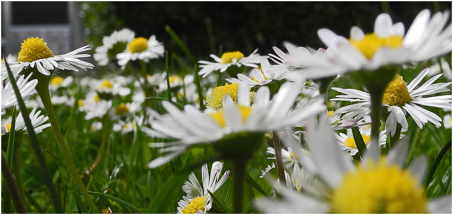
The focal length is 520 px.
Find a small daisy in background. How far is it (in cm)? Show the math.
Position in the image: (230, 62)
Edges: (199, 67), (265, 56)
Span in pixels = √((265 − 199)² + (67 − 56)²) = 67 px
True span ≈ 1.9 cm
Depth = focal length × true span / span in pixels = 520 × 1.9 / 67 = 14.7 cm
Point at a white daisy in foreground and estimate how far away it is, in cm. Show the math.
Position in the image: (229, 119)
Edges: (148, 134), (321, 100)
Span in pixels = √((321 − 148)² + (134 − 100)²) = 176 px
True span ≈ 2.2 cm
Depth = focal length × true span / span in pixels = 520 × 2.2 / 176 = 6.5 cm
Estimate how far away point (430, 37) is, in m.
0.07
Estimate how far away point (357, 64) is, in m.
0.06
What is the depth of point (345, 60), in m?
0.06
